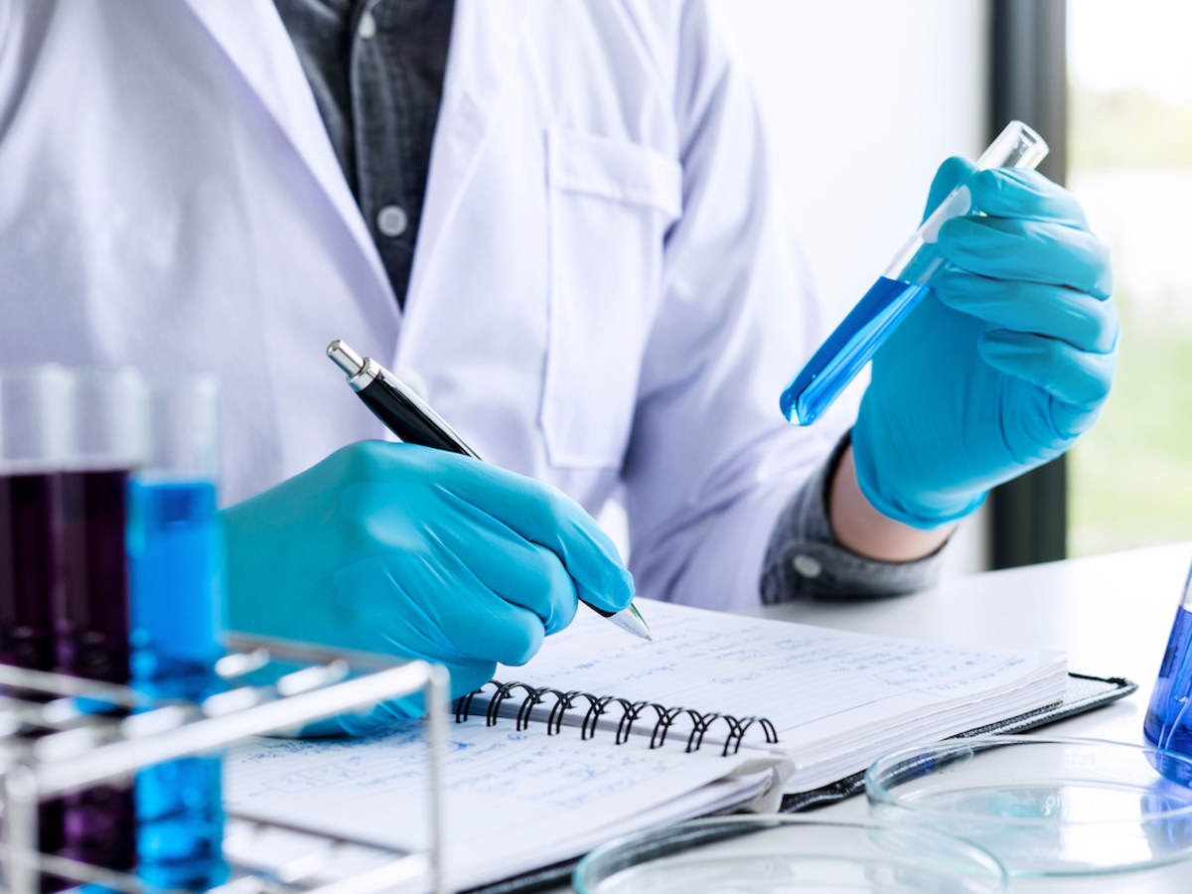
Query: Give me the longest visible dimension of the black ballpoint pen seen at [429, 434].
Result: 14.5 cm
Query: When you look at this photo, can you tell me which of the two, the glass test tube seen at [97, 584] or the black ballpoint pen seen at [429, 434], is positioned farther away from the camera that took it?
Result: the black ballpoint pen
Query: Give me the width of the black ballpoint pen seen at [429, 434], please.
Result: 1.2 cm
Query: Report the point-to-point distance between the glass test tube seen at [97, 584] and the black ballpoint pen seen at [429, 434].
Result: 22.9 cm
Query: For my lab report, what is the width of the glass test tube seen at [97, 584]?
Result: 1.5 cm
